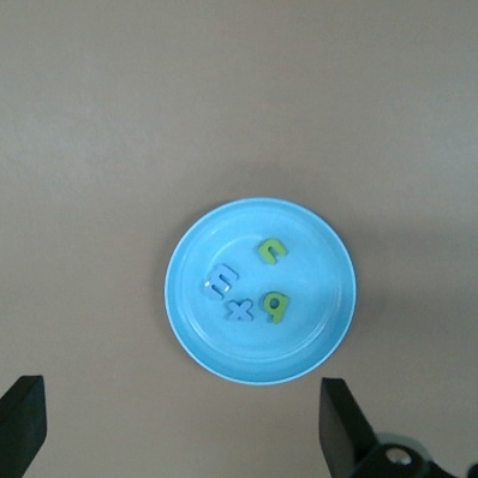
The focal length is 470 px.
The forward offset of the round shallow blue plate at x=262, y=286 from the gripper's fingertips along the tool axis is 34.1 cm.
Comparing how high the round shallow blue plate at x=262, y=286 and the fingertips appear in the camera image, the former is higher.
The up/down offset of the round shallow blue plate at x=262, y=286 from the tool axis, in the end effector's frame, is 3.1 cm down.
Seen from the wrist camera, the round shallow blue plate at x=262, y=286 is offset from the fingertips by 6.5 cm to the right.
